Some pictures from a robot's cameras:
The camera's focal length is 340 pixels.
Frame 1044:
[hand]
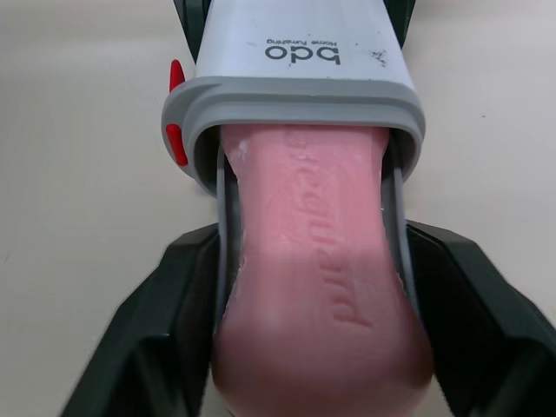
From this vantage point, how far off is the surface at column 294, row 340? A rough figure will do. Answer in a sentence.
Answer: It's about 66 mm away.
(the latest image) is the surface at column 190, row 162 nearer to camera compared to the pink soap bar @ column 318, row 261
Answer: no
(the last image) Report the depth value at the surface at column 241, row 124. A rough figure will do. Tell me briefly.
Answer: 85 mm or so.
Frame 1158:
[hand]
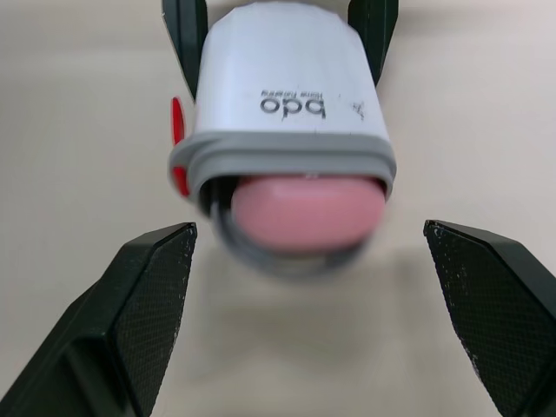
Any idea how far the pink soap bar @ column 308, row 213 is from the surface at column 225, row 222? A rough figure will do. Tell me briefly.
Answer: approx 27 mm
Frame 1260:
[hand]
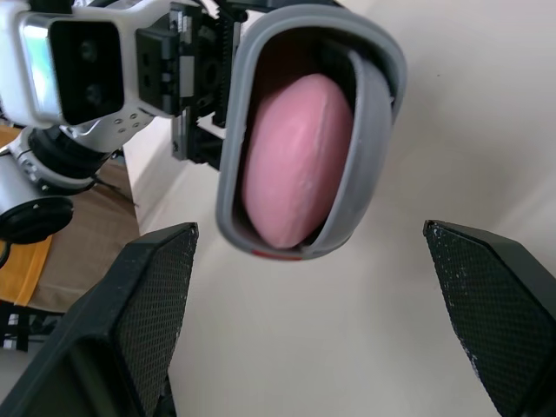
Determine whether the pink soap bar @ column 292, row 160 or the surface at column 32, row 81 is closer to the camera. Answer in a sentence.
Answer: The pink soap bar @ column 292, row 160 is nearer the lens.
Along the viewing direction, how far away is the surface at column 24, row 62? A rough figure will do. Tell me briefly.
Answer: About 139 mm.
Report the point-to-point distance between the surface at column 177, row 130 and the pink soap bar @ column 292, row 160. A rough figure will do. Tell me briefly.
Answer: approx 121 mm
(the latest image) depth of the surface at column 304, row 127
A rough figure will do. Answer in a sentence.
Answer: That's 77 mm.
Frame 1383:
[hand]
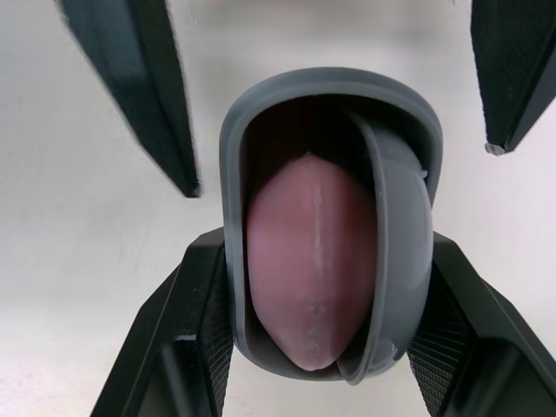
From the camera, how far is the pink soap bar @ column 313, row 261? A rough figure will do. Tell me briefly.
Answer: 57 mm.
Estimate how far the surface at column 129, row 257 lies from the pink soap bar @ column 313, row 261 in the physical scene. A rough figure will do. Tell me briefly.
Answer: ~120 mm
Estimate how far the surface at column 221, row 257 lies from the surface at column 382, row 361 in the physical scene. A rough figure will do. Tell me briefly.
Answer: Just about 36 mm.
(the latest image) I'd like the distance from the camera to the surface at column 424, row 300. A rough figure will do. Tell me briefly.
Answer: About 62 mm.
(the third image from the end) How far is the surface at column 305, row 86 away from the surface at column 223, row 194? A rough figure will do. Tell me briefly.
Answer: About 41 mm.
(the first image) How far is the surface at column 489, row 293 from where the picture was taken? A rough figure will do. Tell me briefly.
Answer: 61 mm from the camera.
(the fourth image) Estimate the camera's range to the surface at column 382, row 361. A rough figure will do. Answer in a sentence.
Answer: I'd estimate 62 mm.
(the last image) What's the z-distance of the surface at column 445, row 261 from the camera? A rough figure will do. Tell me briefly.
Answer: 66 mm.
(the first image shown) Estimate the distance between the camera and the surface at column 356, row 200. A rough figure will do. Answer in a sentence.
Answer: That's 78 mm.
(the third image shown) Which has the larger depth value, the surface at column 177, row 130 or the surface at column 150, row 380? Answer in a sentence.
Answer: That would be the surface at column 177, row 130.
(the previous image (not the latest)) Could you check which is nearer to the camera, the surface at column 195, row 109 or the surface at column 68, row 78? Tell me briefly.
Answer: The surface at column 68, row 78, I think.
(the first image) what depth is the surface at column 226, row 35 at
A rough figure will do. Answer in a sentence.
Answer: I'd estimate 96 mm.
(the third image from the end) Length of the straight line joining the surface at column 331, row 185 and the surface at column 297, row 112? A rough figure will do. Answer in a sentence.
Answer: It comes to 23 mm.
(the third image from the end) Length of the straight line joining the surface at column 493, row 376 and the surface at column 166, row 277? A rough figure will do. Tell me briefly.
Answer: Straight line: 74 mm.
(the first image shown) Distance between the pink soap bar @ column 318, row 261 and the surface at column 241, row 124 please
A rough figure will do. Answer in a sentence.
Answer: That's roughly 39 mm.
